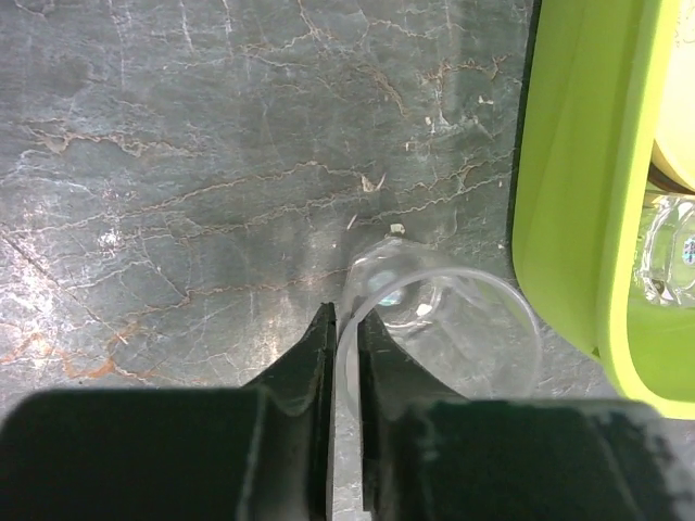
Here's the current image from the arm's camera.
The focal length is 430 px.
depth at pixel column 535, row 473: 30mm.
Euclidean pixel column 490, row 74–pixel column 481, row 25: 22mm.
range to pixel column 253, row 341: 182mm.
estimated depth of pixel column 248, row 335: 181mm.
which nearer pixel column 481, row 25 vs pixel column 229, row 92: Pixel column 229, row 92.
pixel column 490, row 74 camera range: 205mm.
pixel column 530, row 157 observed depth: 201mm.
